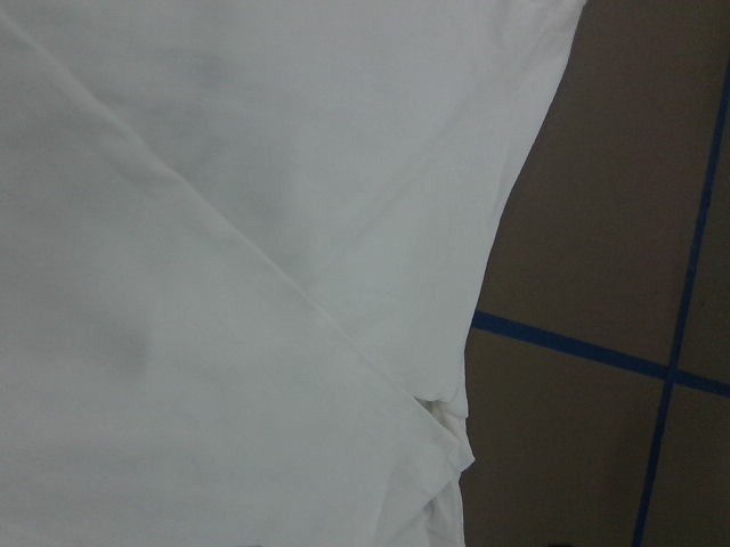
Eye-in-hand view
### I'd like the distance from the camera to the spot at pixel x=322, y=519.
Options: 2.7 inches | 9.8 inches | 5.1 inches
9.8 inches

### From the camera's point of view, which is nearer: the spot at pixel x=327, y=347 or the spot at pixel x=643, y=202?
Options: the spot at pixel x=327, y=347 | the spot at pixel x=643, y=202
the spot at pixel x=327, y=347

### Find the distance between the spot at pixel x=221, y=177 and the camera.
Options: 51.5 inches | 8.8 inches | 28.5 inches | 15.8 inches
8.8 inches

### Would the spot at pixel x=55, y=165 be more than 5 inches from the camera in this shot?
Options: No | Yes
Yes

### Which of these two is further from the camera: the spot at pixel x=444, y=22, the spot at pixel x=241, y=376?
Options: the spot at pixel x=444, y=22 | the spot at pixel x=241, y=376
the spot at pixel x=444, y=22

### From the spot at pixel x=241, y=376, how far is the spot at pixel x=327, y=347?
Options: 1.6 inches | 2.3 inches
1.6 inches

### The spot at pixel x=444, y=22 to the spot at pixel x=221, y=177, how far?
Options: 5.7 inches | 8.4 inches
5.7 inches

